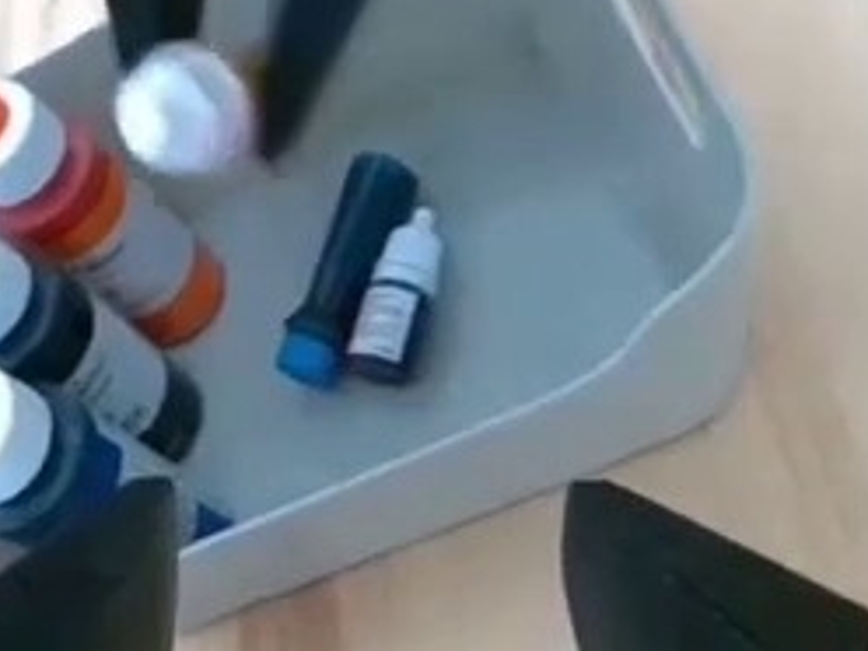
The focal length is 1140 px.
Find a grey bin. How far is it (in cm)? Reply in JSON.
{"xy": [519, 82], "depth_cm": 31.1}
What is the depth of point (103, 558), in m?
0.087
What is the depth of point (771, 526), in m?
0.252
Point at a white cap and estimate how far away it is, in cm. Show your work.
Location: (183, 110)
Opposite edges: (117, 108), (253, 108)
Apparent size = 253 - 117 = 136 px
True size ≈ 1.9 cm
Depth = focal length · true size / apparent size = 1140 · 1.9 / 136 = 15.9 cm
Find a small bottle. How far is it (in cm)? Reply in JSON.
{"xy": [5, 449], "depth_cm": 23.0}
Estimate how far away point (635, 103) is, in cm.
28.8
